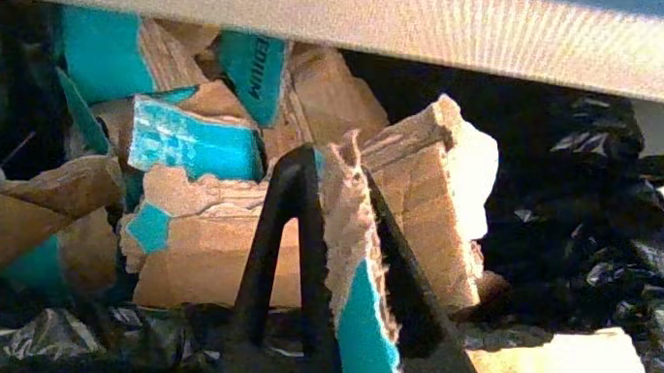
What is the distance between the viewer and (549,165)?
0.948 ft

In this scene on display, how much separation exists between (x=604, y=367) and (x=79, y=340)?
0.128 meters

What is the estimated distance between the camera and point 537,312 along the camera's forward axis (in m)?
0.297

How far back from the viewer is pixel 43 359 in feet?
0.535

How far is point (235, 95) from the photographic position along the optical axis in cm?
41.3

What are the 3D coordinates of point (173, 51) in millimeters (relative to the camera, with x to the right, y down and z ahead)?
(-100, -85, 388)

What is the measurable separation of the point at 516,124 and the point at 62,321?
0.227 meters

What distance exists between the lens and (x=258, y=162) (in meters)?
0.378

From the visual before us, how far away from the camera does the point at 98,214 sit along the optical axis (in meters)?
0.292

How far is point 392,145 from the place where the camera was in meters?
0.270

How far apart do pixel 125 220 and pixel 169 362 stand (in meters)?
0.088

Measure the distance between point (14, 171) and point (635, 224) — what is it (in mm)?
316

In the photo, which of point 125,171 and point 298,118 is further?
point 298,118

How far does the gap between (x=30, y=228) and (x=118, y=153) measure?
0.064m

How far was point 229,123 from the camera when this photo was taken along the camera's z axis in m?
0.374

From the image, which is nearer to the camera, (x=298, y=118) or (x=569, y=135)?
(x=569, y=135)

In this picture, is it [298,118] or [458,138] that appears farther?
[298,118]

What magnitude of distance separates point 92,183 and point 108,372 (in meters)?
0.172

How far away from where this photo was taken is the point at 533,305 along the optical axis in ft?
0.975

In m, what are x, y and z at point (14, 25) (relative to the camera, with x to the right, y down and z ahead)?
(-0.152, -0.077, 0.286)

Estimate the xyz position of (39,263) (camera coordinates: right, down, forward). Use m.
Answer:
(-0.139, 0.036, 0.285)
